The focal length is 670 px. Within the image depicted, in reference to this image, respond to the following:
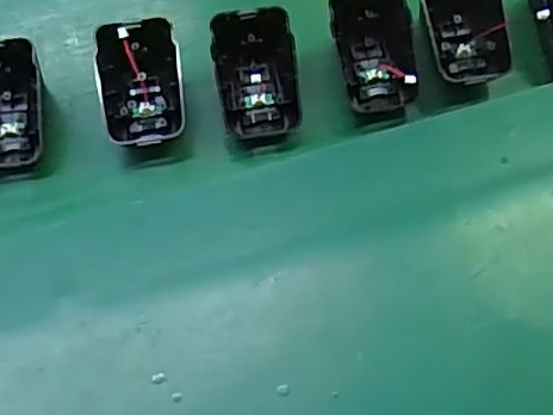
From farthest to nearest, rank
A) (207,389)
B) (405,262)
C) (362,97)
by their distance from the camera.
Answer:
1. (362,97)
2. (405,262)
3. (207,389)

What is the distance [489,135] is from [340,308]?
0.428 ft

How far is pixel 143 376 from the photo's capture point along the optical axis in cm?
31.3

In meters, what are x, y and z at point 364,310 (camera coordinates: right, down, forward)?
(0.043, 0.050, 0.330)

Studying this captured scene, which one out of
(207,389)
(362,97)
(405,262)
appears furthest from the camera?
(362,97)

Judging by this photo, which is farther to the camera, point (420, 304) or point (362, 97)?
point (362, 97)

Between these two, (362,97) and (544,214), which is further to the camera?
(362,97)

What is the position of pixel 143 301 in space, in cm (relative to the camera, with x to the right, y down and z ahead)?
(-6.5, 4.6, 32.9)

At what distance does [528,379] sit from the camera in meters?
0.323

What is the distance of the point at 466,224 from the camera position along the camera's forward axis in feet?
1.168

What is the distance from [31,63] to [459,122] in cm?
23.5

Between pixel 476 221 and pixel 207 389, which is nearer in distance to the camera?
pixel 207 389

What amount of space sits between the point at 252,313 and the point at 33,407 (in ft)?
0.357

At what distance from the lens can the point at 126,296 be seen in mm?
330

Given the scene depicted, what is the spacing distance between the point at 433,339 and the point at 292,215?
9.4 centimetres

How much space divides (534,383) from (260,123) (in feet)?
0.639

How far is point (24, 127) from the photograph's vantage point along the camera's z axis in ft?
1.210

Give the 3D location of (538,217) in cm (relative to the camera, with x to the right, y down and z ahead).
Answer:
(13.6, 0.5, 35.3)

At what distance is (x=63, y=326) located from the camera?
1.064ft

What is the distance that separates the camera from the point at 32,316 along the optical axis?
1.072 ft

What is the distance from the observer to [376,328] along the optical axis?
328 mm

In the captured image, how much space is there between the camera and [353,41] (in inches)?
15.51

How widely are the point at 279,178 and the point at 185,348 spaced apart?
4.11 inches
